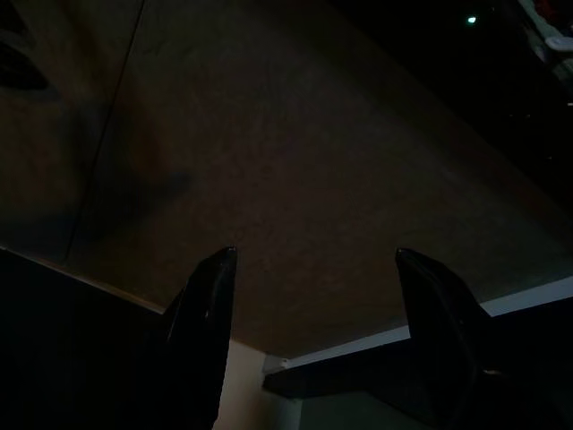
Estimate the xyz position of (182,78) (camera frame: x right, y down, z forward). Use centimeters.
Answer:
(-10.2, -12.4, 34.6)

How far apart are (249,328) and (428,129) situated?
589 millimetres

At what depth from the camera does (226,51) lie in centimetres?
31.9

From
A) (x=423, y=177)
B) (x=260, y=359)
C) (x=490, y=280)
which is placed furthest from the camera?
(x=260, y=359)

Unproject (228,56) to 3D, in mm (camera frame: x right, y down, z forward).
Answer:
(-54, -135, 322)

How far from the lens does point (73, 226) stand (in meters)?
0.584

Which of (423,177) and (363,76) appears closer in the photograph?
(363,76)

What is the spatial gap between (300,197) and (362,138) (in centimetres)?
11.2

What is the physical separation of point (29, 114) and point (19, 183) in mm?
156

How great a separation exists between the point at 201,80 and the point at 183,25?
0.051 meters

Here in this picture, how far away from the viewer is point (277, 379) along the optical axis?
840 mm

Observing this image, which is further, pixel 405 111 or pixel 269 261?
pixel 269 261

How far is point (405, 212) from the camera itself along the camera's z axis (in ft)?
1.358

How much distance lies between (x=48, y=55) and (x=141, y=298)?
554mm

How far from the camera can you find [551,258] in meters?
0.420

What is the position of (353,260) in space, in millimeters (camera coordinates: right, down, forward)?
(89, 71, 497)

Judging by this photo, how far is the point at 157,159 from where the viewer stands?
0.435 metres

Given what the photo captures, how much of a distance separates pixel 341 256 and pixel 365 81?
25.5 centimetres

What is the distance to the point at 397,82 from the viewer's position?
1.009 feet

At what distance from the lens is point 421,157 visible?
14.01 inches

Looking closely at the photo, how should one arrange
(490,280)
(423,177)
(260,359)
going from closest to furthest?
(423,177) → (490,280) → (260,359)

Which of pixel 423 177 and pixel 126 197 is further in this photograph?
pixel 126 197

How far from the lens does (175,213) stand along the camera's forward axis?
510 millimetres
